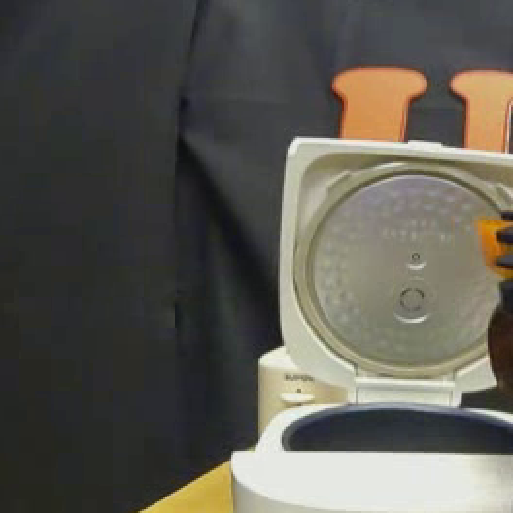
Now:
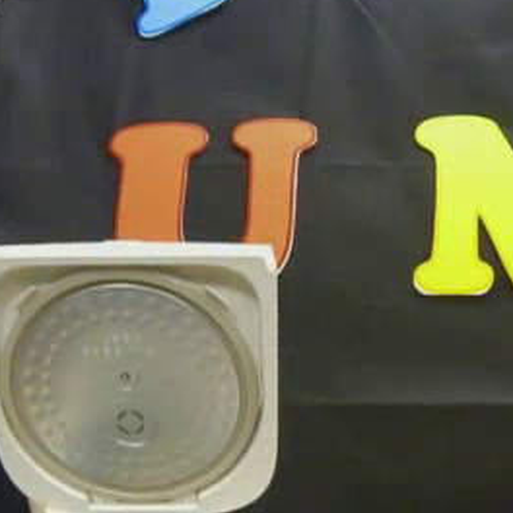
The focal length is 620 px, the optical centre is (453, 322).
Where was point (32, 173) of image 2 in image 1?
[255, 105]
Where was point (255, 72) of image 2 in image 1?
[468, 30]
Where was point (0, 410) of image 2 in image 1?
[291, 283]
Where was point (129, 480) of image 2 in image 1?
[397, 355]
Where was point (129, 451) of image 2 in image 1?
[405, 327]
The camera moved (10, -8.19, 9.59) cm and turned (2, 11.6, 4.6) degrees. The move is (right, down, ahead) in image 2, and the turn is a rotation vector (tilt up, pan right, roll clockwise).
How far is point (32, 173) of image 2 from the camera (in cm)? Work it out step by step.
In image 1: (255, 105)
Lens distortion: too large to triangulate
Depth: about 77.0 cm
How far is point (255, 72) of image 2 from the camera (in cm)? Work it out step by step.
In image 1: (468, 30)
Lens distortion: too large to triangulate
Depth: about 82.7 cm
